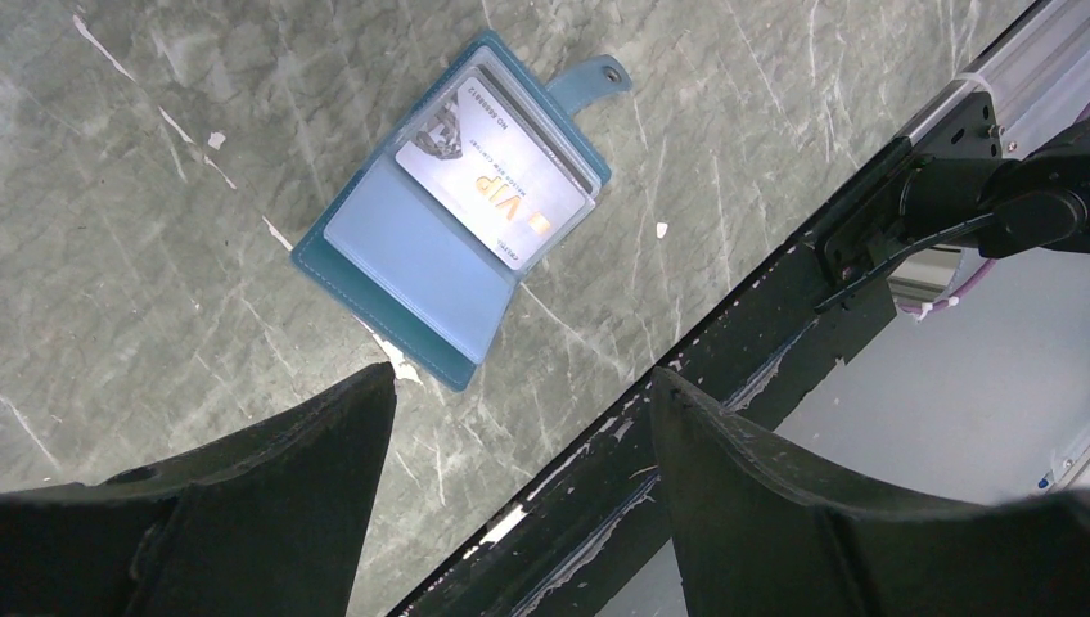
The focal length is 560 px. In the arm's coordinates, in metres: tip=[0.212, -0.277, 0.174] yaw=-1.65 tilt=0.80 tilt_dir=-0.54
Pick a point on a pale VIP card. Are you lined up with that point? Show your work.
Pale VIP card: pixel (471, 154)
Spot straight below the gripper: (424, 304)
Offset right in the image: about 0.030 m
Offset up in the image: about 0.069 m
Image right, in the arm's axes = (cos(yaw), sin(yaw)) = (cos(-1.65), sin(-1.65)) = (-0.079, -0.997)
Image up, in the arm's axes = (-sin(yaw), cos(yaw)) = (0.997, -0.079)
Move = offset right * image right + offset up * image up = 0.030 * (-0.079, -0.997) + 0.069 * (0.997, -0.079) = (0.066, -0.035) m
Goal = tip + move = (0.212, -0.277) + (0.066, -0.035) = (0.278, -0.312) m
Length of the move = sqrt(0.066^2 + (-0.035)^2) = 0.075 m
Lined up (within 0.02 m)? 0.075 >= 0.02, so no
